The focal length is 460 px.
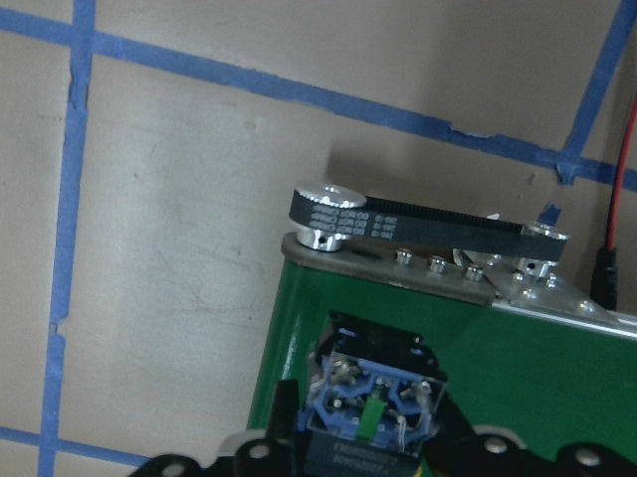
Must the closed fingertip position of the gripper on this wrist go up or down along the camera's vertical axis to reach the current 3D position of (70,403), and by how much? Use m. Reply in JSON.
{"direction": "down", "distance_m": 0.041}

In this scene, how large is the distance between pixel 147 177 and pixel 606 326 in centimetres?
21.6

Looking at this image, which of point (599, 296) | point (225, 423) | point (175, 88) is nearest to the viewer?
point (175, 88)

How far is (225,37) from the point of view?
211 millimetres

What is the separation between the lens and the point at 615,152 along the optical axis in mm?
228

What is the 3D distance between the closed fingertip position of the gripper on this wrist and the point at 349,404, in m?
0.028

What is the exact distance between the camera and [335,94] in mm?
219

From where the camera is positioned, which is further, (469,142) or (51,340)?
(51,340)

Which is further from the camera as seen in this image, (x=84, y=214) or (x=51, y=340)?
(x=51, y=340)

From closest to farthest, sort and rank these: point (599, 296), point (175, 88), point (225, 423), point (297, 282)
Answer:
point (297, 282)
point (175, 88)
point (599, 296)
point (225, 423)

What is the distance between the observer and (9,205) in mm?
236

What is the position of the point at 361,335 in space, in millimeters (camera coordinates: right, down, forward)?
(13, 29, 143)

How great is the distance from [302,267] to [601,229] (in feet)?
0.555

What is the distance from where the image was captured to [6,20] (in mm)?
209

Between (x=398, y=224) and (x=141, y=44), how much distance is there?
145 mm

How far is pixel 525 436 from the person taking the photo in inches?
7.62

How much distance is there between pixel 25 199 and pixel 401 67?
0.653ft

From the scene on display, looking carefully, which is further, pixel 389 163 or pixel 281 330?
pixel 389 163

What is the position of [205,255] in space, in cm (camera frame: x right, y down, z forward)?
(-6.1, 0.8, 24.5)

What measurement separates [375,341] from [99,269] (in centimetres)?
17.3

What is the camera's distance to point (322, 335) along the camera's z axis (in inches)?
5.83

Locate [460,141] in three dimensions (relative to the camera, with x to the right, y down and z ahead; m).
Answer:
(0.068, -0.049, 0.226)

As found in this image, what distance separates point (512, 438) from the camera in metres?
0.111

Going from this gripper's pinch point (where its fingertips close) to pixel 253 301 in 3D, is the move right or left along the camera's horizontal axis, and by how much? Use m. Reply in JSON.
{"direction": "left", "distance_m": 0.050}

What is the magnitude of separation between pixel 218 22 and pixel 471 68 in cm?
11.8

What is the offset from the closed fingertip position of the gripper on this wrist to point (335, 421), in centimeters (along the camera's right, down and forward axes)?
(-0.8, -0.7, -3.2)

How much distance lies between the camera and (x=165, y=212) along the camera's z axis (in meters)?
0.237
